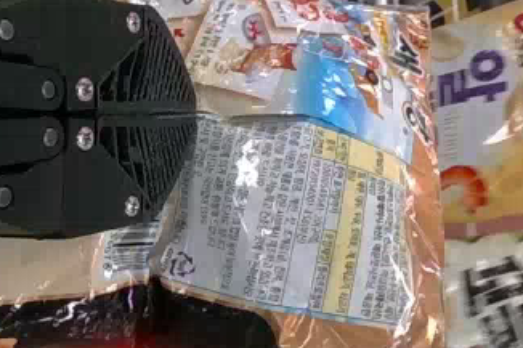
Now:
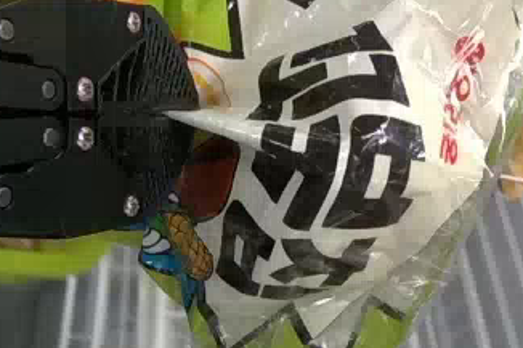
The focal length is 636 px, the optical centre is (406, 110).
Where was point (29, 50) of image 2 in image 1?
on the gripper
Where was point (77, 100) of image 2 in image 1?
on the gripper
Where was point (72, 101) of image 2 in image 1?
on the gripper
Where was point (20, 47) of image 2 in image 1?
on the gripper
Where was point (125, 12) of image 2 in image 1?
on the gripper
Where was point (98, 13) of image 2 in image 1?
on the gripper
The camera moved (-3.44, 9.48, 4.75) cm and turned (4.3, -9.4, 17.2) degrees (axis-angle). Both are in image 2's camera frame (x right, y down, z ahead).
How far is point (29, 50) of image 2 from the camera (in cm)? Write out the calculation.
Same point in image 1: it moves with the camera, so can't triangulate
Depth by eye ≈ 11.1 cm
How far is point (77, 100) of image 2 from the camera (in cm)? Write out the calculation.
Same point in image 1: it moves with the camera, so can't triangulate
Depth by eye ≈ 12.2 cm
